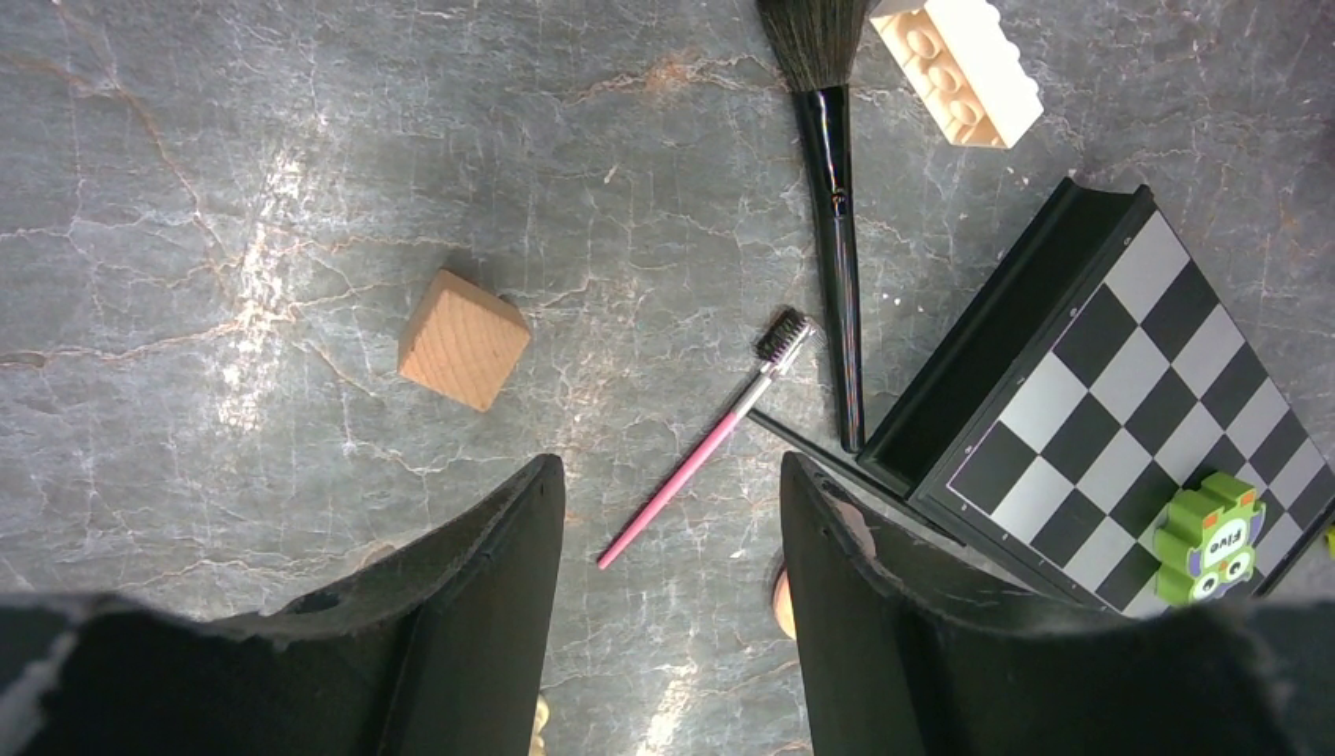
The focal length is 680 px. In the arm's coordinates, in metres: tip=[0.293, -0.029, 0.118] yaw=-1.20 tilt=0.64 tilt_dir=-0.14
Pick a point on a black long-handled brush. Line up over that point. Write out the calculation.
Black long-handled brush: at (813, 63)
Going straight down, the gripper lands at: (567, 339)
Offset right in the picture ≈ 0.085 m
Offset up in the picture ≈ 0.092 m
Picture right, in the arm's axes = (cos(yaw), sin(yaw)) = (cos(-1.20), sin(-1.20)) = (0.362, -0.932)
Picture up, in the arm's axes = (-sin(yaw), cos(yaw)) = (0.932, 0.362)
Move = offset right · picture right + offset up · picture up = 0.085 · (0.362, -0.932) + 0.092 · (0.932, 0.362) = (0.117, -0.046) m
Target = tip + move = (0.293, -0.029) + (0.117, -0.046) = (0.410, -0.075) m
Length of the move = √(0.117² + (-0.046)²) = 0.126 m
Lined up already (within 0.02 m)? 0.126 ≥ 0.02, so no
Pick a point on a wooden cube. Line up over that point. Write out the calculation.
Wooden cube: at (465, 334)
Going straight down, the gripper lands at: (567, 339)
Offset right in the picture ≈ -0.036 m
Offset up in the picture ≈ 0.013 m
Picture right, in the arm's axes = (cos(yaw), sin(yaw)) = (cos(-1.20), sin(-1.20)) = (0.362, -0.932)
Picture up, in the arm's axes = (-sin(yaw), cos(yaw)) = (0.932, 0.362)
Move = offset right · picture right + offset up · picture up = -0.036 · (0.362, -0.932) + 0.013 · (0.932, 0.362) = (-0.001, 0.038) m
Target = tip + move = (0.293, -0.029) + (-0.001, 0.038) = (0.292, 0.009) m
Length of the move = √((-0.001)² + 0.038²) = 0.038 m
Lined up already (within 0.02 m)? 0.038 ≥ 0.02, so no
